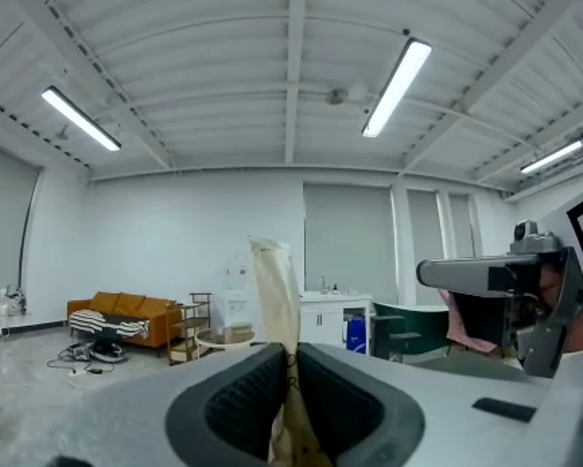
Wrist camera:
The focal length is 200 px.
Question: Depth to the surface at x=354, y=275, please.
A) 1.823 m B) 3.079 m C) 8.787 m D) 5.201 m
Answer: B

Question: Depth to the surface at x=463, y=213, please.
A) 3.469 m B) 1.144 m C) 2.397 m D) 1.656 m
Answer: A

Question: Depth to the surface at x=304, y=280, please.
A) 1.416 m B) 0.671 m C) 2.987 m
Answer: C

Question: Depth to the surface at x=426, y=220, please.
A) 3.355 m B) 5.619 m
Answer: A

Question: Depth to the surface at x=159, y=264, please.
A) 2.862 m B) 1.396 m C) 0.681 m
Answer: A

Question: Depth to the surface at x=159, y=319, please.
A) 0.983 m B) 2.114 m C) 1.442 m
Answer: B

